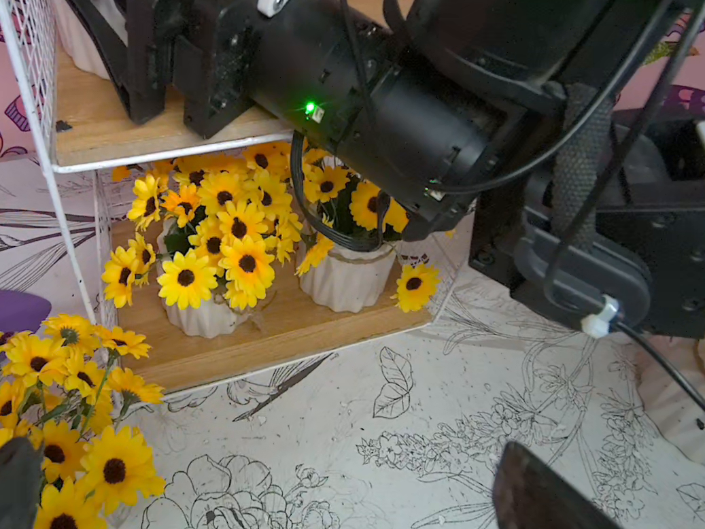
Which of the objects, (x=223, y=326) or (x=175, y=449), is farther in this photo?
(x=223, y=326)

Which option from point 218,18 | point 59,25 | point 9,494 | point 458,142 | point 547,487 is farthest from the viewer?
point 59,25

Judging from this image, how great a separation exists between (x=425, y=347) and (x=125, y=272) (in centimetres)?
28.8

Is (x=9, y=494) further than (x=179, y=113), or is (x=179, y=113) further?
(x=179, y=113)

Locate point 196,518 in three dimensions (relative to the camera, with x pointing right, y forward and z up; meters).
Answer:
(-0.115, 0.337, -0.170)

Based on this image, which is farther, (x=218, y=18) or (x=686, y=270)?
(x=686, y=270)

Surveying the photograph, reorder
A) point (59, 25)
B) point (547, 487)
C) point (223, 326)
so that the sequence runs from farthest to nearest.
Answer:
point (223, 326)
point (59, 25)
point (547, 487)

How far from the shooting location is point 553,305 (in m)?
0.19

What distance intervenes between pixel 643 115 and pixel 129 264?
0.28 meters

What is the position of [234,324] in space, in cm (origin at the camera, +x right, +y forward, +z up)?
(-10.8, 40.8, -5.0)

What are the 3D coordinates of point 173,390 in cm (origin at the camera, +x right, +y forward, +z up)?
(-15.2, 37.9, -9.9)

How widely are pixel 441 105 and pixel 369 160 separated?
3.5cm

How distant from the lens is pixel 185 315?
0.38m

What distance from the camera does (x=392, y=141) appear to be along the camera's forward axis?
0.18 m

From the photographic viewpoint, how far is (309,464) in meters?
0.38

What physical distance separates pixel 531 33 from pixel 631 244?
3.24 inches

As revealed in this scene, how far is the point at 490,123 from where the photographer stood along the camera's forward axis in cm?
18.1

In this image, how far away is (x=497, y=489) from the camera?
115 millimetres

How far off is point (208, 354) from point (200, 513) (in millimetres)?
112

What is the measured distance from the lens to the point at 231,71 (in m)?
0.18

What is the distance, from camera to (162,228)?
0.32 m

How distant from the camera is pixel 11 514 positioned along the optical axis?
0.07 meters

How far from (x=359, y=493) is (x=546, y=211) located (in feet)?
0.90
